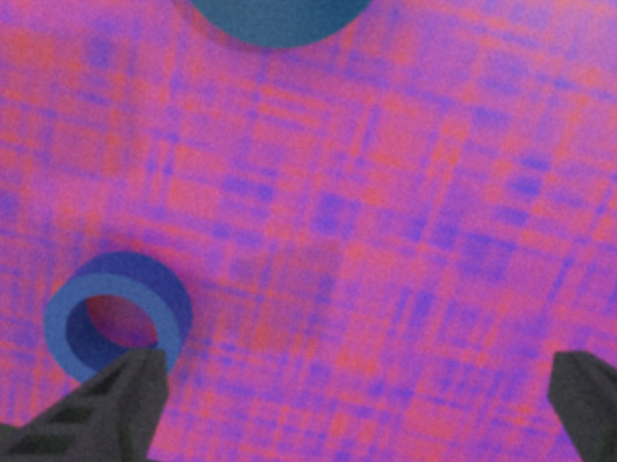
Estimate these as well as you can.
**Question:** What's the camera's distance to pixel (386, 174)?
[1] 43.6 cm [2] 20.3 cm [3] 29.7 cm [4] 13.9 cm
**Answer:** 2

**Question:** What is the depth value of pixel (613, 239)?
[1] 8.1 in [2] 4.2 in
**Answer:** 1

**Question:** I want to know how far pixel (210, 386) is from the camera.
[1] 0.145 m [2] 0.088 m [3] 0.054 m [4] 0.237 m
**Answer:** 4

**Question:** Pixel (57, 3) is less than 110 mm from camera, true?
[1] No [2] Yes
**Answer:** 1

